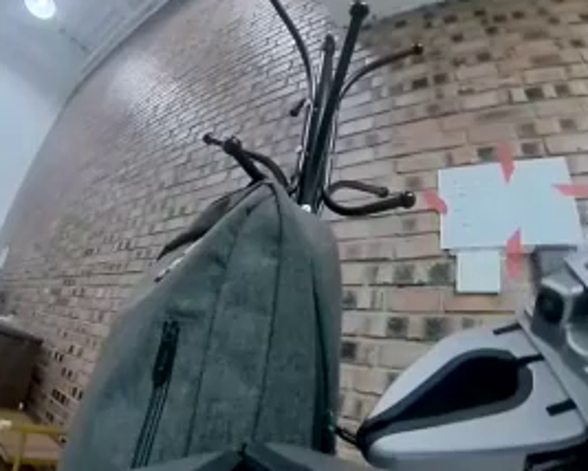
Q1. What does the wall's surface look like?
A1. It is made of rows of bricks in light and brownish tones, with darker patches scattered across them.

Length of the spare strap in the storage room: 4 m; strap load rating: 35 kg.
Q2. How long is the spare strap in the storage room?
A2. The spare strap in the storage room is 4 m long.

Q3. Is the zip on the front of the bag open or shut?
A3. It looks shut.

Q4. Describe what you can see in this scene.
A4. A grey backpack hangs from a black stand with curved hooks in front of a brick wall. Sheets of paper are stuck to the wall with red tape on the right, and part of a grey and black gripper shows at the lower right. A ceiling light is visible at the top left.

Q5. Which is nearer to the camera, would you say: the point at (430, 128) or the point at (131, 12)?
A5. the point at (430, 128)

Q6. What's the distance to the black coat stand @ (333, 93) from the camera position? No need to be exact.
A6. around 40 cm

